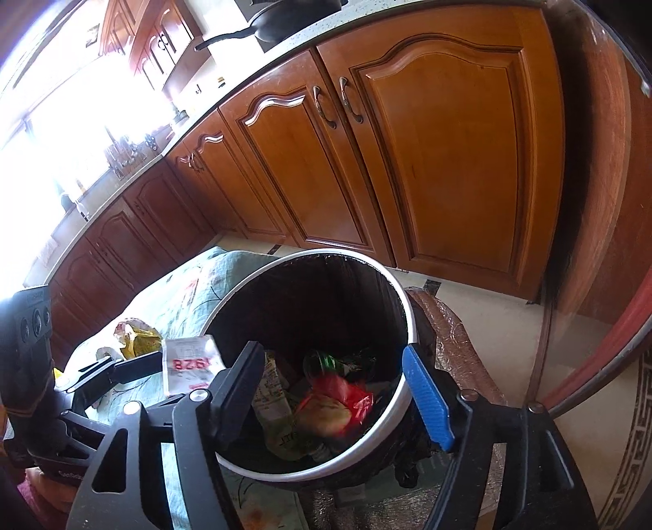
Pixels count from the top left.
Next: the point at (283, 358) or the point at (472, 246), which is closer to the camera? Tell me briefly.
The point at (283, 358) is nearer the lens.
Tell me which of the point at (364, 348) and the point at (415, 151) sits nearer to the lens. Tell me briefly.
The point at (364, 348), it seems.
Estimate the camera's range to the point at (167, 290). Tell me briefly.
The point at (167, 290) sits about 39.4 centimeters away.
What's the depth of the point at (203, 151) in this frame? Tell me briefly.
Depth: 91.3 centimeters.
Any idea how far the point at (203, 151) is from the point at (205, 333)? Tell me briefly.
Looks like 103.1 centimeters.
